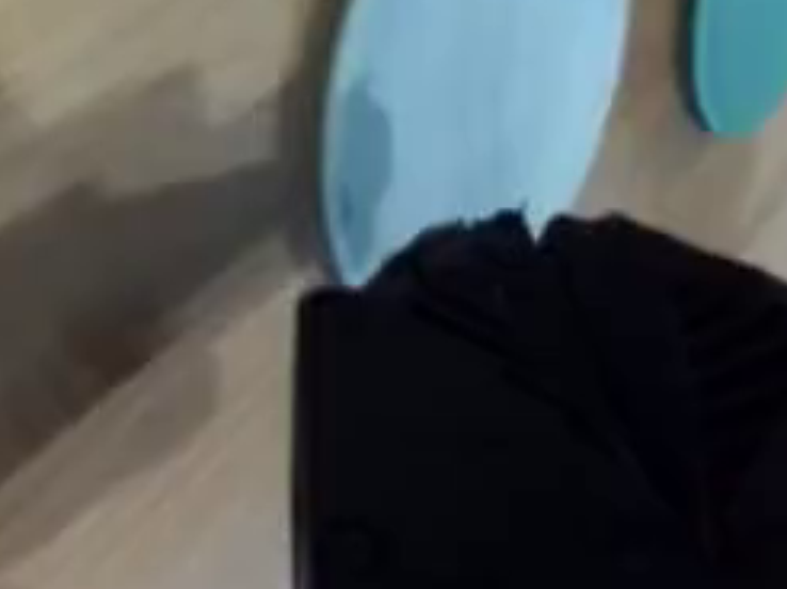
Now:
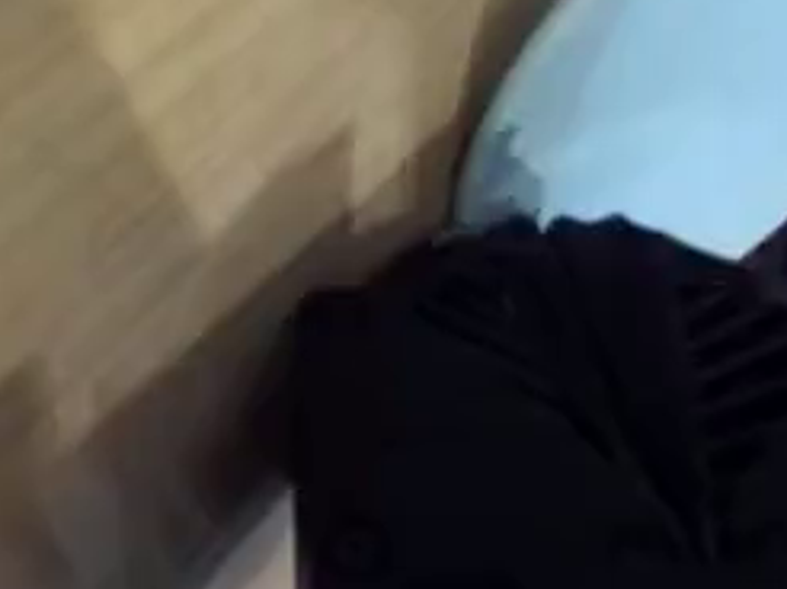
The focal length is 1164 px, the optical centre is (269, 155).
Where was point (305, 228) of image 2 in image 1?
[155, 142]
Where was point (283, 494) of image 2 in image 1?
[178, 377]
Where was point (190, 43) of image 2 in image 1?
out of view
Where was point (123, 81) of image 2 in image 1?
out of view
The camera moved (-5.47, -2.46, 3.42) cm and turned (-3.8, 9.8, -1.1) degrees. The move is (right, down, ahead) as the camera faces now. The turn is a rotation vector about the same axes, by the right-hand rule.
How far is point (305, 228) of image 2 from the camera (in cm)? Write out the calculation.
In image 1: (155, 142)
Lens distortion: small
With the camera's turn undone = (155, 142) rotated by (3.8, -9.8, 1.1) degrees = (-51, 59)
Shift in x = -51 - 305 = -356 px
Pixels from centre = -51 - 269 = -320 px
Depth = (focal length * move right - pixels from centre * move ahead) / shift = (1164 * (-5.47) - (-320) * 3.42) / (-356) = (-6367.08 - (-1094.4)) / (-356) = -5272.68 / (-356) = 14.8 cm
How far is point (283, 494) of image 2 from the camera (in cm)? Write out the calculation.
In image 1: (178, 377)
Lens distortion: small
With the camera's turn undone = (178, 377) rotated by (3.8, -9.8, 1.1) degrees = (-29, 299)
Shift in x = -29 - 283 = -312 px
Pixels from centre = -29 - 269 = -298 px
Depth = (focal length * move right - pixels from centre * move ahead) / shift = (1164 * (-5.47) - (-298) * 3.42) / (-312) = (-6367.08 - (-1019.16)) / (-312) = -5347.92 / (-312) = 17.1 cm
